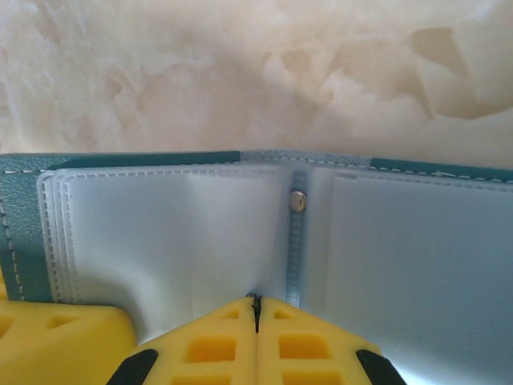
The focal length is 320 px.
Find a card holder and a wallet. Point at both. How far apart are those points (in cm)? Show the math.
Card holder: at (164, 244), depth ~ 9.1 cm
Wallet: at (393, 249), depth ~ 8.6 cm
Difference across the image ~ 6.4 cm
Depth difference = 9.1 - 8.6 = 0.5 cm
Straight-line distance = sqrt(difference across the image**2 + depth difference**2) = sqrt(6.4**2 + 0.5**2) = 6.4 cm
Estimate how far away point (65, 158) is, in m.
0.079
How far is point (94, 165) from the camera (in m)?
0.083
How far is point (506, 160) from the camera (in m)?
0.072
